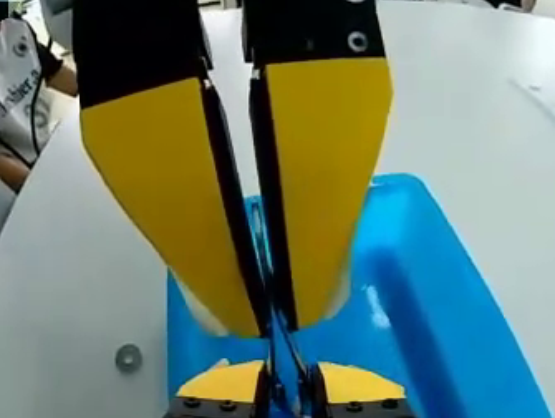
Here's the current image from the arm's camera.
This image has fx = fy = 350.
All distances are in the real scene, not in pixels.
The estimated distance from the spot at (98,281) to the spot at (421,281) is 19cm.
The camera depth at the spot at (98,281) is 20cm.
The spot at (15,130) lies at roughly 62cm from the camera.
